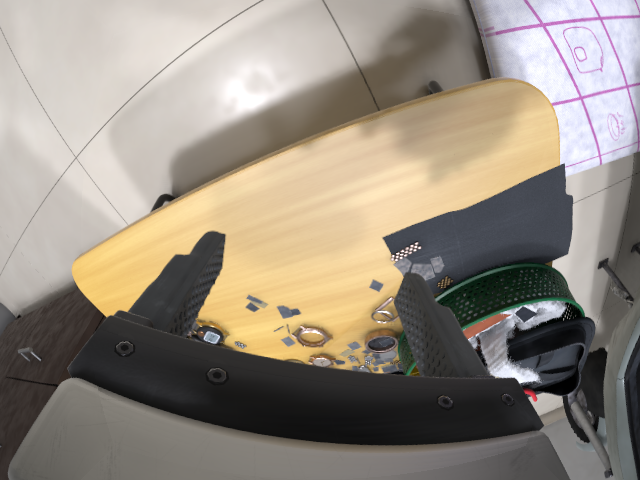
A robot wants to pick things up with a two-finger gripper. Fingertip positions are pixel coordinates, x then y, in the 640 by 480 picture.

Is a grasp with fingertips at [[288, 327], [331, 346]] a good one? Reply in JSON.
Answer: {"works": true}

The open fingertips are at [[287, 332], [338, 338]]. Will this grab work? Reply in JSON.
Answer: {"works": false, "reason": "slips"}

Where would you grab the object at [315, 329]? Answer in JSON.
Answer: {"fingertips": [[302, 347], [326, 322]]}

